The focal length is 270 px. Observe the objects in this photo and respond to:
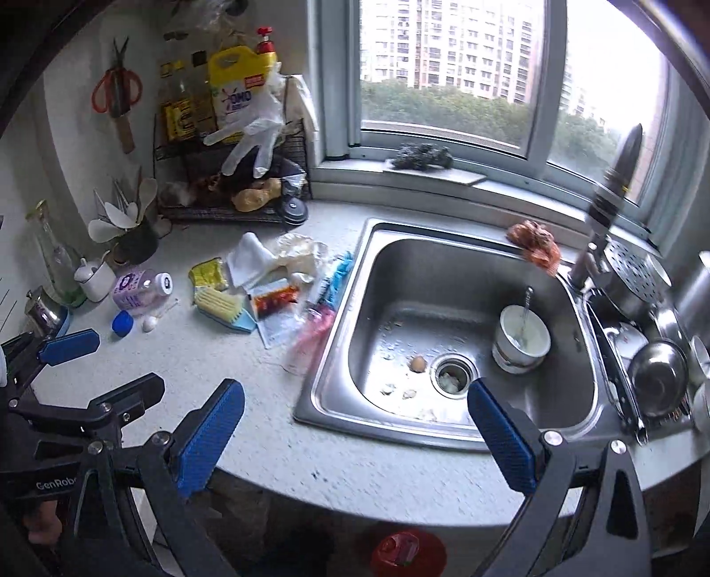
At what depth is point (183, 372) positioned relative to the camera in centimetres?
30.0

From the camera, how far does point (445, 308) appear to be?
599mm

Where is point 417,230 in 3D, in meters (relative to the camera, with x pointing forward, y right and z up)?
(0.507, 0.117, 0.141)

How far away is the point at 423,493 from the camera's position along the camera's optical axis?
0.693 feet

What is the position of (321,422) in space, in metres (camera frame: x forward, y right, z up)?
(0.262, -0.038, -0.126)

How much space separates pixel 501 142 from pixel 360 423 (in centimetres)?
66.1

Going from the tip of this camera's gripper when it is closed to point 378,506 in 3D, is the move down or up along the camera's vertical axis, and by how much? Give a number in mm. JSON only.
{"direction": "down", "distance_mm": 159}

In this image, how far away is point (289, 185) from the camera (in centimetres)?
47.0

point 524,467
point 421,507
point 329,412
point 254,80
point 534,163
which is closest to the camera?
point 524,467

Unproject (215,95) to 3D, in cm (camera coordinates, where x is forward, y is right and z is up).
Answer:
(35.6, -27.7, 40.3)

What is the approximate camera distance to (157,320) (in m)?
0.360

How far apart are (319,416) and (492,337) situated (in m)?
0.459

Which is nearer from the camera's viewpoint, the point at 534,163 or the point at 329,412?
the point at 329,412

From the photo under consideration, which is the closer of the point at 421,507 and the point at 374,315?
the point at 421,507

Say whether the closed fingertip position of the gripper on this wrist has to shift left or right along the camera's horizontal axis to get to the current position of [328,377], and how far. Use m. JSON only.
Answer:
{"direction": "left", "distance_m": 0.035}

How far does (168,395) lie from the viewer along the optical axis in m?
0.276

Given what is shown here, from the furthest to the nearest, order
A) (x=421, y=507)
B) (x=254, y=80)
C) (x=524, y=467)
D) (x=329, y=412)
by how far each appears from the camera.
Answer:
(x=254, y=80) > (x=329, y=412) > (x=421, y=507) > (x=524, y=467)

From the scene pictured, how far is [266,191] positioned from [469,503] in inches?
21.92

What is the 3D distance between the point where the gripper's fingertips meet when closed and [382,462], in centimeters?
16.5

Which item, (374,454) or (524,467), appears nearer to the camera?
(524,467)

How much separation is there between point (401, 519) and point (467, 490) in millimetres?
72

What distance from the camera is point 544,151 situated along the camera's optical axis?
1.488 ft

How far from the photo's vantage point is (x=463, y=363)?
20.80 inches

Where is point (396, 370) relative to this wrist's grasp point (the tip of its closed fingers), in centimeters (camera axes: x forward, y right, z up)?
(39.1, 7.5, -10.0)

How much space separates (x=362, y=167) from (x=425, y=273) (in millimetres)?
269

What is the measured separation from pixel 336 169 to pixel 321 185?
0.053m

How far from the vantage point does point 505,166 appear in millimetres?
520
